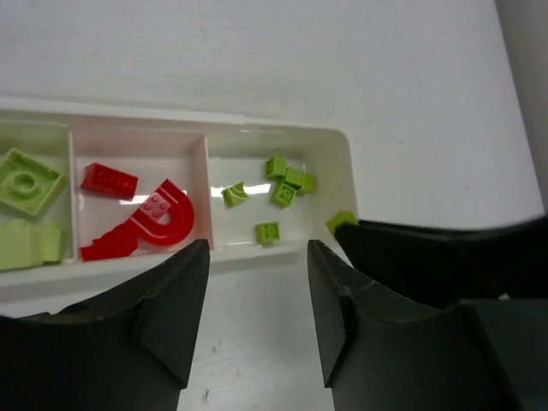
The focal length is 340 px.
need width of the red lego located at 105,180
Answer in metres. Looks like 0.018 m.
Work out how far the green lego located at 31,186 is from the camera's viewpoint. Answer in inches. Depth: 8.2 in.
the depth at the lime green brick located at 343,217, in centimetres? Looks like 23.1 cm.
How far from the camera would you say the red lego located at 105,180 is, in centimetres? The red lego located at 105,180 sits about 22.9 cm away.
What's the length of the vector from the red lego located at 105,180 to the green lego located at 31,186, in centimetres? 4.3 cm
